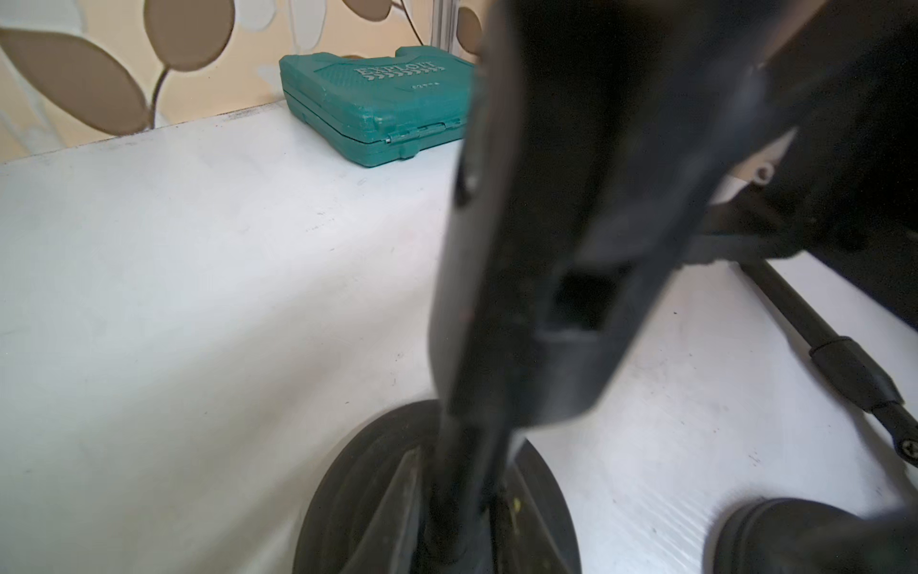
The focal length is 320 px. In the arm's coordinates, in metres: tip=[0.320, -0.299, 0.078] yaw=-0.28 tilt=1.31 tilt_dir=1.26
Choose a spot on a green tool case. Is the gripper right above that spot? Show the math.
Green tool case: at (387, 108)
Going straight down, the gripper lands at: (441, 529)
Offset right in the image ~ -0.070 m
Offset up in the image ~ 0.304 m
Image right, in the arm's axes = (cos(yaw), sin(yaw)) = (cos(-0.28), sin(-0.28)) = (0.961, -0.276)
Image up, in the arm's axes = (-sin(yaw), cos(yaw)) = (0.276, 0.961)
Move = offset right * image right + offset up * image up = -0.070 * (0.961, -0.276) + 0.304 * (0.276, 0.961) = (0.017, 0.311) m
Goal = tip + move = (0.320, -0.299) + (0.017, 0.311) = (0.337, 0.012) m
Distance to move = sqrt(0.017**2 + 0.311**2) = 0.311 m
Lined up (within 0.02 m)? 0.311 >= 0.02, so no
